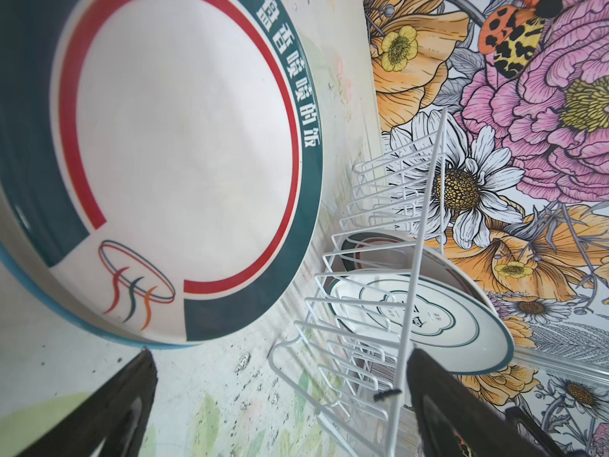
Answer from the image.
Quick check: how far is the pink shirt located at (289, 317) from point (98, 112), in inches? Pink shirt not visible.
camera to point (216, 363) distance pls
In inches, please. 7.0
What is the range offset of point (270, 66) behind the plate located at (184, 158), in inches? 1.3
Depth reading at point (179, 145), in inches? 5.4
